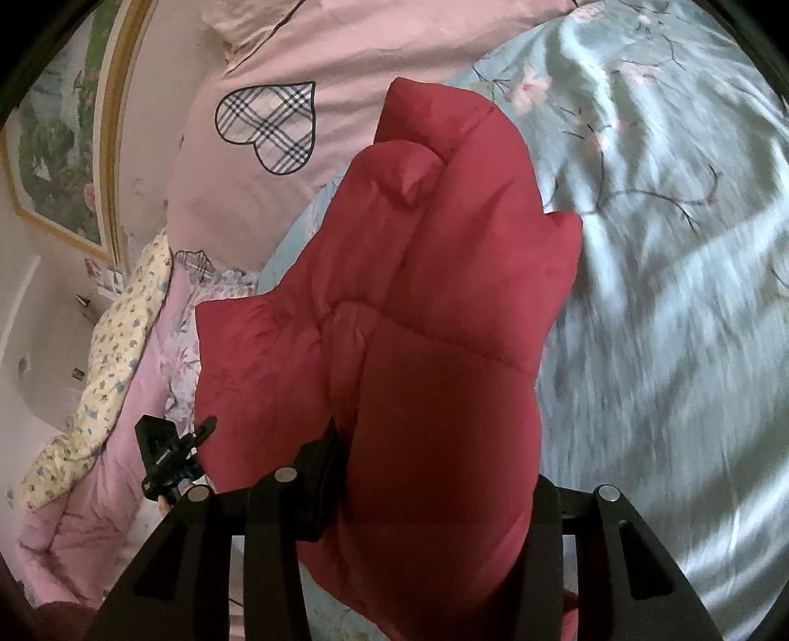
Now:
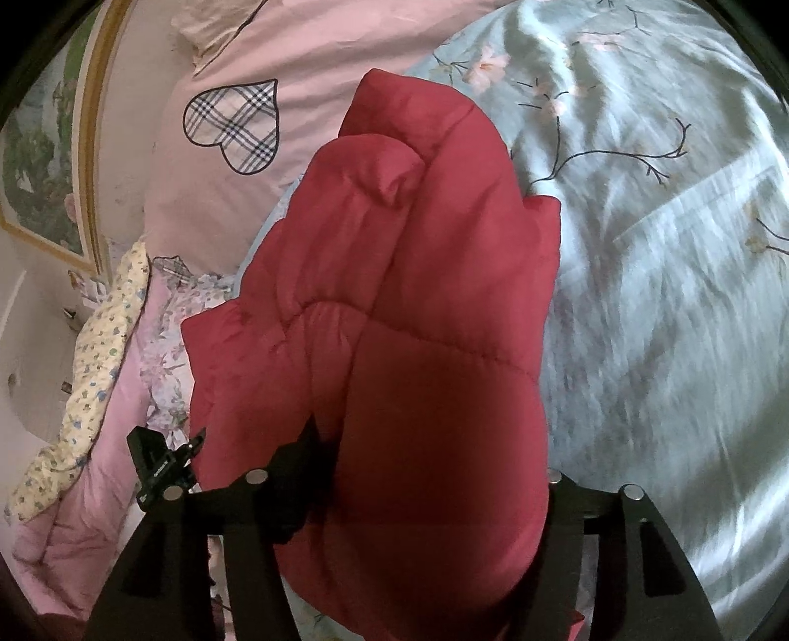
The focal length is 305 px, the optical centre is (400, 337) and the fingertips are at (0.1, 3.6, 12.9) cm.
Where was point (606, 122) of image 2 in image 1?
[646, 162]
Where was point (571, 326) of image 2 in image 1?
[609, 353]
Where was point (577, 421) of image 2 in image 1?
[610, 436]
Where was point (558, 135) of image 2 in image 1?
[602, 170]
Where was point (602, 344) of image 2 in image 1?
[635, 372]
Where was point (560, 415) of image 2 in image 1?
[597, 431]
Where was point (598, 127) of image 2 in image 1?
[639, 167]
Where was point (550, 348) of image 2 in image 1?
[590, 371]
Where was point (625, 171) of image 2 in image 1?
[662, 215]
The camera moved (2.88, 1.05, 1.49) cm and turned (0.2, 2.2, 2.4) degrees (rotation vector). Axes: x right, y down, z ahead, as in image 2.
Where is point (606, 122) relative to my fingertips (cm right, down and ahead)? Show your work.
Same point in image 1: (646, 162)
Lens distortion: too large to triangulate
Depth ≈ 12.5 cm
Right of the camera ≈ 13.4 cm
Down from the camera ≈ -14.0 cm
Offset = (right, down, depth) - fingertips = (13.4, -14.0, 12.5) - (0.1, 3.6, 12.9) = (13.3, -17.6, -0.4) cm
If I closed now, would that point be between the fingertips? no
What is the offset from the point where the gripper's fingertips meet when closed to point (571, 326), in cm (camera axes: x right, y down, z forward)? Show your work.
Same point in image 1: (609, 353)
Lens distortion: too large to triangulate
Depth ≈ 12.8 cm
Right of the camera ≈ 8.1 cm
Down from the camera ≈ -0.5 cm
Offset = (right, down, depth) - fingertips = (8.1, -0.5, 12.8) - (0.1, 3.6, 12.9) = (8.0, -4.1, -0.1) cm
If I closed now, would that point be between the fingertips? no
